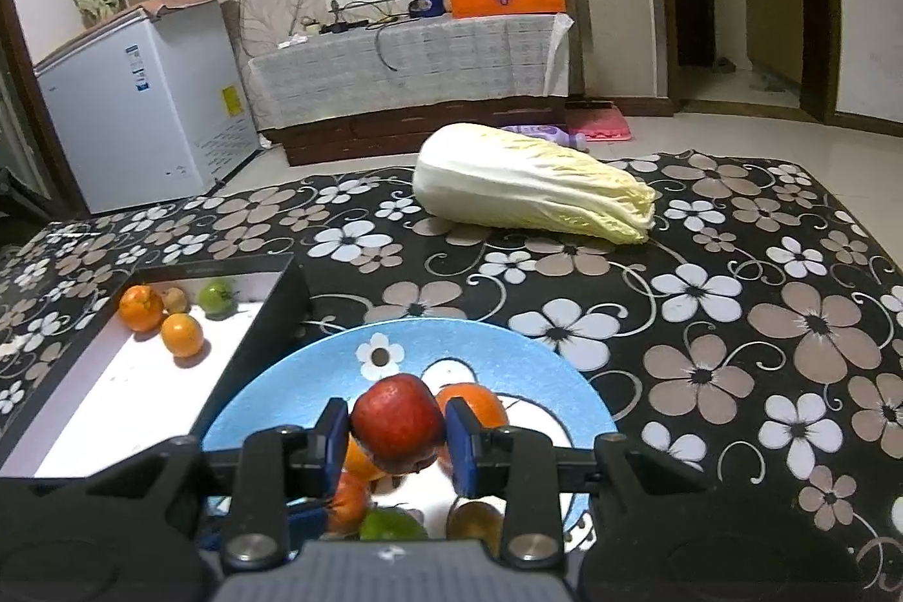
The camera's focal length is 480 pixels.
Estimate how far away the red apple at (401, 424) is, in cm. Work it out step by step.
Real size ≈ 2.5 cm
Opposite edges: (364, 449), (436, 401)
Size in the image = √((436 - 364)² + (449 - 401)²) = 87 px
Depth = focal length · real size / size in the image = 480 · 2.5 / 87 = 13.8 cm
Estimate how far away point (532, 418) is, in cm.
23.1
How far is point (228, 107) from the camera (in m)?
2.008
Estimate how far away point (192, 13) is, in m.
1.666
